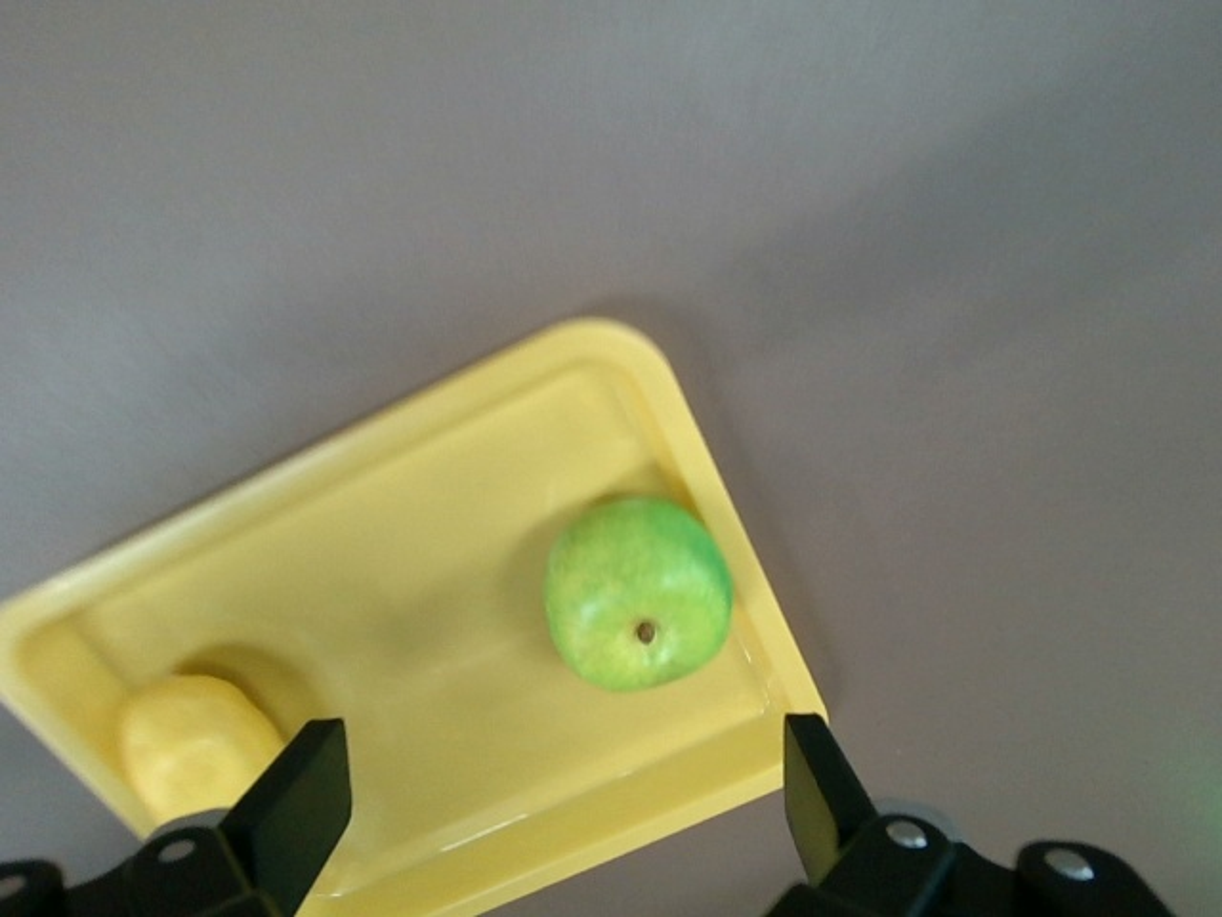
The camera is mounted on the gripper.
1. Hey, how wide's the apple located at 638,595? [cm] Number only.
8.1
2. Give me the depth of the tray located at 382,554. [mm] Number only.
349
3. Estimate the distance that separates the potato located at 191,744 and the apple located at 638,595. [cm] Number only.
21.0
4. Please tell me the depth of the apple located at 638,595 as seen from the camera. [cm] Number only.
30.7
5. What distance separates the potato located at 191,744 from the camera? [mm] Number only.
324
